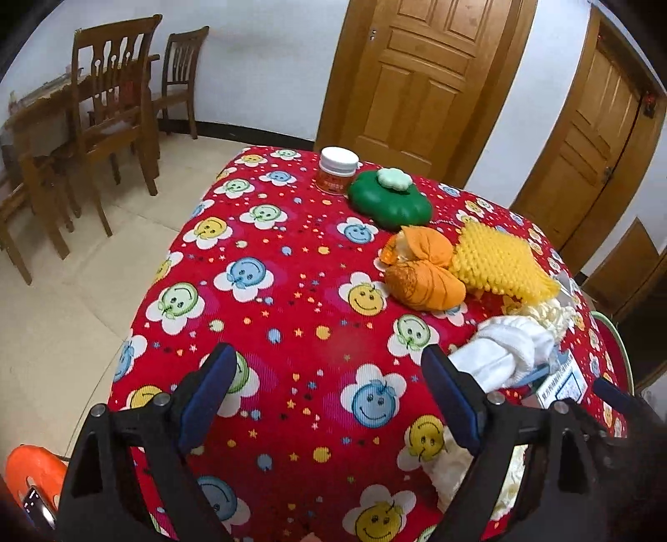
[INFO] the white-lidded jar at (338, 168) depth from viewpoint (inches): 9.7
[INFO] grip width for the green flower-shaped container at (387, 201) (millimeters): 90
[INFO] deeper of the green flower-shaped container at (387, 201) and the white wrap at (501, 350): green flower-shaped container
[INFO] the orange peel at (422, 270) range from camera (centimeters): 17.1
